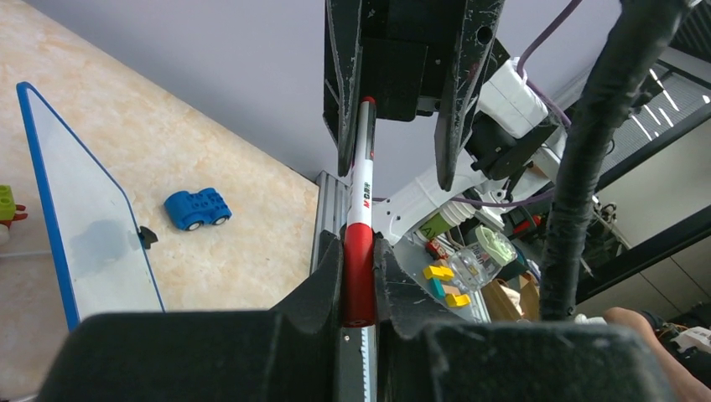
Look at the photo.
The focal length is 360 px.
1. Find the depth of the spot at pixel (x=211, y=99).
Approx. 801 mm.
2. How much is the distance from the spot at pixel (x=636, y=235) to the spot at pixel (x=251, y=47)?
Approx. 4999 mm.
3. Estimate how far from the lens the spot at pixel (x=75, y=105) is.
Approx. 555 mm.
4. Give an estimate of the distance between the spot at pixel (x=677, y=160) and the spot at pixel (x=155, y=156).
Approx. 5370 mm.
